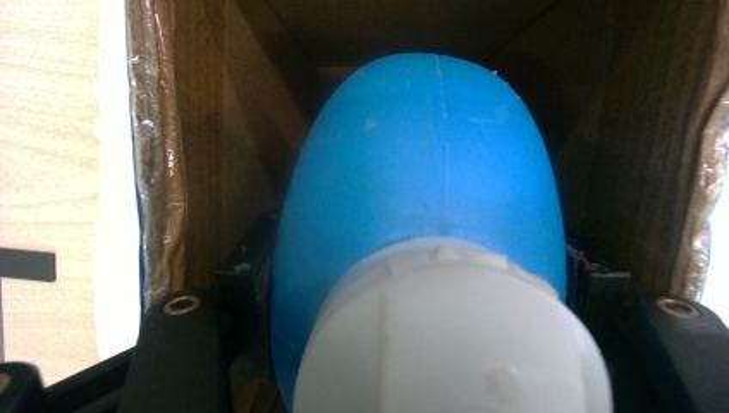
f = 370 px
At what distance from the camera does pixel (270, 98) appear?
118 mm
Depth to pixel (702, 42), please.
64 mm
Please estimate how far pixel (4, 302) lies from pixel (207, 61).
309 mm
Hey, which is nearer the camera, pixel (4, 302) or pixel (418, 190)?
Pixel (418, 190)
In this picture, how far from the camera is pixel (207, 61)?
80 mm
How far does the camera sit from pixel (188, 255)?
69 mm
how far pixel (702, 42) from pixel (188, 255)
98 mm
